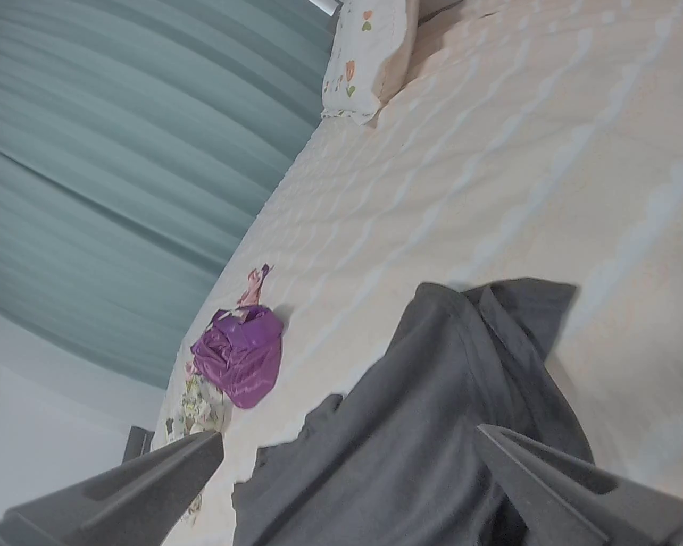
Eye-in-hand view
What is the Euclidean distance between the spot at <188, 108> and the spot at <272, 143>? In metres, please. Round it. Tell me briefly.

Around 0.5 meters.

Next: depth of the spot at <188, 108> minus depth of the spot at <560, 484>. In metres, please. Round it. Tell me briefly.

1.2 meters more distance.

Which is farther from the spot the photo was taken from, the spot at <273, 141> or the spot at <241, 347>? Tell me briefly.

The spot at <273, 141>.

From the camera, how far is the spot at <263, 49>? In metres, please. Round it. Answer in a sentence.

It's roughly 1.1 meters from the lens.

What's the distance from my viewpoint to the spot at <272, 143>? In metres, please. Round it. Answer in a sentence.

It's 1.4 meters away.

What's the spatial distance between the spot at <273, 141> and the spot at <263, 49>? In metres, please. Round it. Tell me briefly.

Somewhere around 0.5 meters.

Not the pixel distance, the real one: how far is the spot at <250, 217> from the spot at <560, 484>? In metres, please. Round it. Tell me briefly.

roughly 1.7 meters

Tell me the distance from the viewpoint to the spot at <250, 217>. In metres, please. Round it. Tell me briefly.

1.6 meters.

